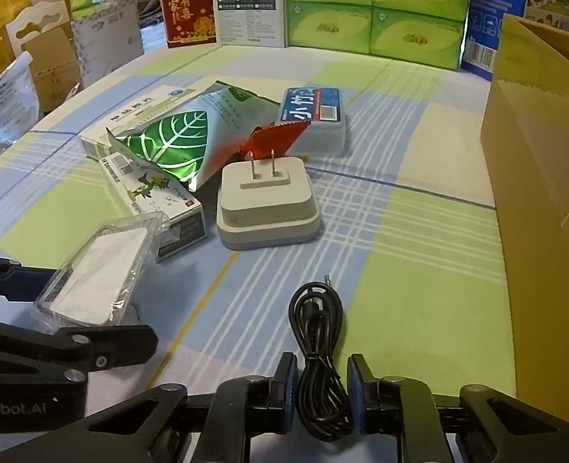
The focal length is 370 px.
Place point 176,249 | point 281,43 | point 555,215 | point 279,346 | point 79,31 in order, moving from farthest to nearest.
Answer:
point 79,31 → point 281,43 → point 176,249 → point 279,346 → point 555,215

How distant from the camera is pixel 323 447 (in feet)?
0.433

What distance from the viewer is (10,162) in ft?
1.211

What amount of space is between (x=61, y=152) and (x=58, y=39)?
891mm

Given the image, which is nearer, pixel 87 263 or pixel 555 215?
pixel 555 215

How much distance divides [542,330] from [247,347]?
139 millimetres

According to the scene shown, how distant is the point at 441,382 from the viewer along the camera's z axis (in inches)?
6.08

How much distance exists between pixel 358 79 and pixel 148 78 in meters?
0.302

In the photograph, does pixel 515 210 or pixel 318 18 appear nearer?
pixel 515 210

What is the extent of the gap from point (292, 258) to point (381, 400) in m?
0.136

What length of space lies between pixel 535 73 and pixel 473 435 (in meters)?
0.196

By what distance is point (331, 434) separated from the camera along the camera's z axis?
13.0cm

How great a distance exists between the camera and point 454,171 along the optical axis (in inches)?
11.14

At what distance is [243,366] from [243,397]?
0.089 m

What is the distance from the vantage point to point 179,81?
18.49 inches

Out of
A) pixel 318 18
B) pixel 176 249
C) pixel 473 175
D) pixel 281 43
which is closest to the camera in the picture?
pixel 176 249

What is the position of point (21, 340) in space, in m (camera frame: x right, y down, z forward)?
(-0.090, 0.033, 0.101)

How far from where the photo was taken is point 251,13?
0.531m

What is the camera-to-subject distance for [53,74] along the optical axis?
990 mm

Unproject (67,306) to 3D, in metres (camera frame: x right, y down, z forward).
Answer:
(-0.105, 0.033, 0.157)

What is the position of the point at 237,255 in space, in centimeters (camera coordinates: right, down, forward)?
(-2.9, 1.4, 22.7)

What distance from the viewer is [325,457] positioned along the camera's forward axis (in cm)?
13.0

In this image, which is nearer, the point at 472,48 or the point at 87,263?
the point at 87,263
